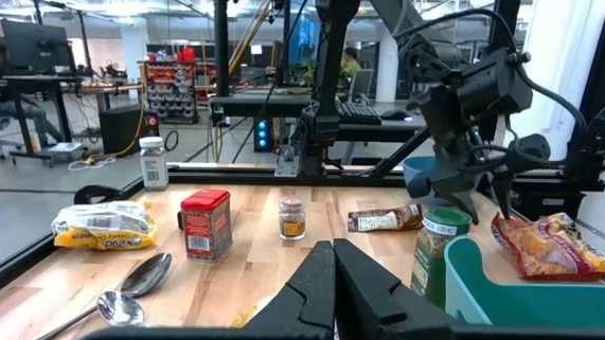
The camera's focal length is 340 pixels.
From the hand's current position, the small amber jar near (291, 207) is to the left.
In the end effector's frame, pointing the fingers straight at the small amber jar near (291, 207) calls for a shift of 0.9 inches to the left and 5.4 inches down.
